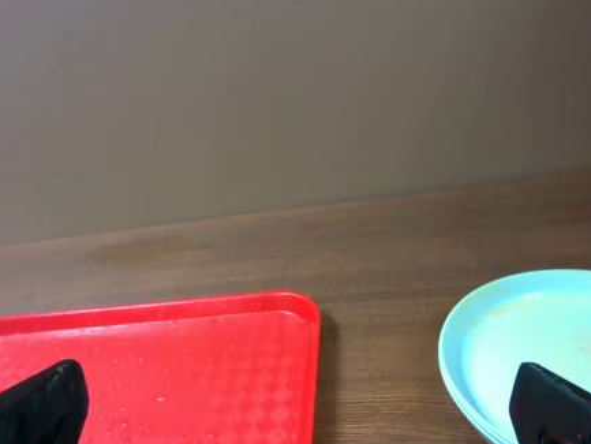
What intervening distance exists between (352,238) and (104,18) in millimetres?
407

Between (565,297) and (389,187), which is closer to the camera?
(565,297)

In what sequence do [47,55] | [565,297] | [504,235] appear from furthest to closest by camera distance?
[47,55] > [504,235] > [565,297]

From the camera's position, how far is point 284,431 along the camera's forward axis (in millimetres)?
302

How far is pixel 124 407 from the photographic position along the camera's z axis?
0.348m

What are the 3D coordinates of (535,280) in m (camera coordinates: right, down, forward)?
(0.195, 0.048, 0.355)

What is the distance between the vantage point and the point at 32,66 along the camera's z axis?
579mm

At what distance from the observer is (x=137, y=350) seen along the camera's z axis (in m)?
0.409

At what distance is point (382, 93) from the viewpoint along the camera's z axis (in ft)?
1.814

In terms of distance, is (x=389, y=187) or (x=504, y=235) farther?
(x=389, y=187)

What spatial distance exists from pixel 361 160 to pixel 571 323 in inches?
13.15

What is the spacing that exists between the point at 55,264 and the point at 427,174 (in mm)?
532

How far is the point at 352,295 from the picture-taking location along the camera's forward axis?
1.408 ft

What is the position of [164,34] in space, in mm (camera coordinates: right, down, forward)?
(-162, -231, 545)

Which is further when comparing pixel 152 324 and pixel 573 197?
pixel 573 197

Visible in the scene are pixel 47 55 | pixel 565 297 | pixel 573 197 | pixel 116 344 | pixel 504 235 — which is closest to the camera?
pixel 565 297

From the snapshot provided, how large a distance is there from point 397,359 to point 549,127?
39.1 cm

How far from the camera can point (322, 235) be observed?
1.793 feet

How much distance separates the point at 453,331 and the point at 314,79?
1.161ft

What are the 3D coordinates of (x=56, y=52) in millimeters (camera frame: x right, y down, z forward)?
(-308, -218, 568)

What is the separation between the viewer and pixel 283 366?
35.6cm

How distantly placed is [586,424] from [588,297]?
12.71 inches

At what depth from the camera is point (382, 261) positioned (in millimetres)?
472
